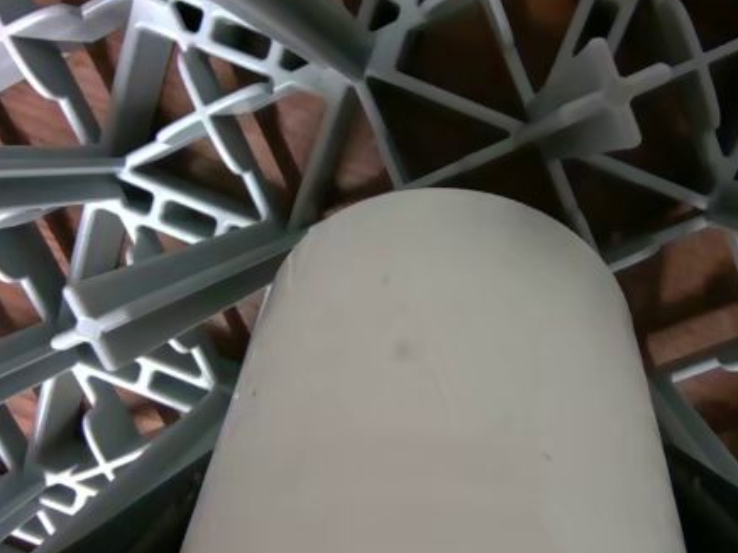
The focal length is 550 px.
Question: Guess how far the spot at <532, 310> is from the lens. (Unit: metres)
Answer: Somewhere near 0.078 metres.

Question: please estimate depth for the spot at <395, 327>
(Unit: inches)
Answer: I'd say 3.0 inches.

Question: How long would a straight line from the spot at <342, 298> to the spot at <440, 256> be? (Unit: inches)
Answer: Around 0.6 inches.

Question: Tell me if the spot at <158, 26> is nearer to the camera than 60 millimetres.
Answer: no

